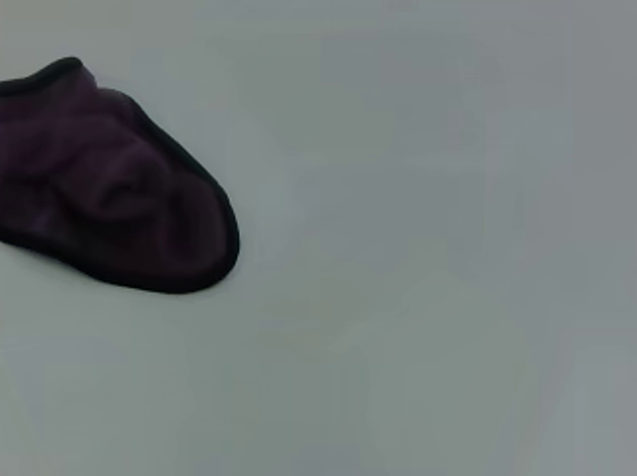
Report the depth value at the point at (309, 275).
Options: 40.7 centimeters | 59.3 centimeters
59.3 centimeters
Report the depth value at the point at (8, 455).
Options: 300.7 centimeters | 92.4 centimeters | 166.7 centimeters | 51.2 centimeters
51.2 centimeters
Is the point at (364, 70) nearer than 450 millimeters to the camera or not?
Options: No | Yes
No
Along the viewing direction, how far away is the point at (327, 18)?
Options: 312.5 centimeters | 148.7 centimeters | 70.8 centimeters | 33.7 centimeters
70.8 centimeters
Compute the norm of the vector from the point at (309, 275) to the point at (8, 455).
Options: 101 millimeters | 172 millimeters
172 millimeters
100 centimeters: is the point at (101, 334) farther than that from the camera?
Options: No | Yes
No
